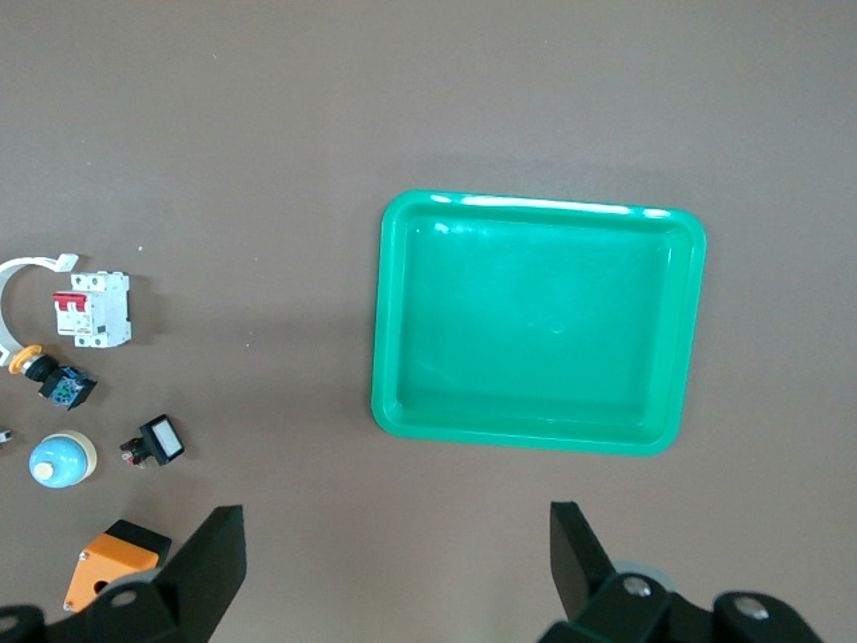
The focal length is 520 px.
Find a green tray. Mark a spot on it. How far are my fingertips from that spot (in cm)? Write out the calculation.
Where the fingertips would meet: at (397, 512), depth ~ 16.4 cm
Green tray: at (537, 318), depth ~ 56.8 cm
Ahead = object depth - fingertip depth = 56.8 - 16.4 = 40.4 cm
Right of the fingertips ~ 12.7 cm
Down from the fingertips ~ -6.6 cm
Distance = sqrt(ahead**2 + right**2 + down**2) = sqrt(40.4**2 + 12.7**2 + (-6.6)**2) = 42.9 cm
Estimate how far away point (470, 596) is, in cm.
61.9
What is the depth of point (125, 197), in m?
0.56
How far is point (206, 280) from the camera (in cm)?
57.5
